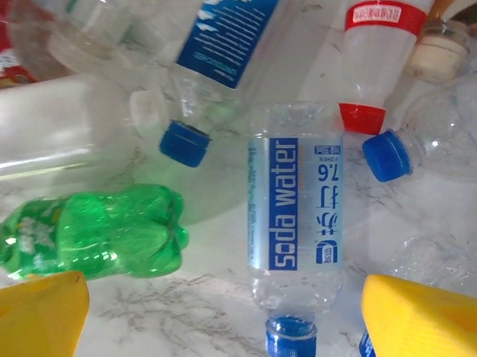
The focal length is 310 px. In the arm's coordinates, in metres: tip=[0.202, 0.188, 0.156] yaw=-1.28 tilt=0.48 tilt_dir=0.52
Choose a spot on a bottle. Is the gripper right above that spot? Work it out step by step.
Bottle: at (296, 149)
Where the gripper would land: (245, 236)
Error right in the picture: about 0.030 m
Error up in the picture: about 0.051 m
Picture right, in the arm's axes = (cos(yaw), sin(yaw)) = (cos(-1.28), sin(-1.28)) = (0.287, -0.958)
Picture up, in the arm's axes = (-sin(yaw), cos(yaw)) = (0.958, 0.287)
Move = error right * picture right + error up * picture up = 0.030 * (0.287, -0.958) + 0.051 * (0.958, 0.287) = (0.057, -0.014) m
New position = tip + move = (0.202, 0.188) + (0.057, -0.014) = (0.259, 0.174) m
Length of the move = sqrt(0.057^2 + (-0.014)^2) = 0.059 m
Lined up (within 0.02 m)? 0.059 >= 0.02, so no
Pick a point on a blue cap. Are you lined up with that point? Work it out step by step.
Blue cap: at (184, 143)
Where the gripper would land: (245, 236)
Error right in the picture: about -0.039 m
Error up in the picture: about 0.058 m
Picture right, in the arm's axes = (cos(yaw), sin(yaw)) = (cos(-1.28), sin(-1.28)) = (0.287, -0.958)
Picture up, in the arm's axes = (-sin(yaw), cos(yaw)) = (0.958, 0.287)
Move = error right * picture right + error up * picture up = -0.039 * (0.287, -0.958) + 0.058 * (0.958, 0.287) = (0.044, 0.054) m
New position = tip + move = (0.202, 0.188) + (0.044, 0.054) = (0.246, 0.242) m
Length of the move = sqrt(0.044^2 + 0.054^2) = 0.070 m
Lined up (within 0.02 m)? 0.070 >= 0.02, so no
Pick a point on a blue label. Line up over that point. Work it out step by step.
Blue label: at (236, 10)
Where the gripper would land: (245, 236)
Error right in the picture: about -0.004 m
Error up in the picture: about 0.131 m
Picture right, in the arm's axes = (cos(yaw), sin(yaw)) = (cos(-1.28), sin(-1.28)) = (0.287, -0.958)
Picture up, in the arm's axes = (-sin(yaw), cos(yaw)) = (0.958, 0.287)
Move = error right * picture right + error up * picture up = -0.004 * (0.287, -0.958) + 0.131 * (0.958, 0.287) = (0.124, 0.041) m
New position = tip + move = (0.202, 0.188) + (0.124, 0.041) = (0.326, 0.229) m
Length of the move = sqrt(0.124^2 + 0.041^2) = 0.131 m
Lined up already (within 0.02 m)? 0.131 >= 0.02, so no
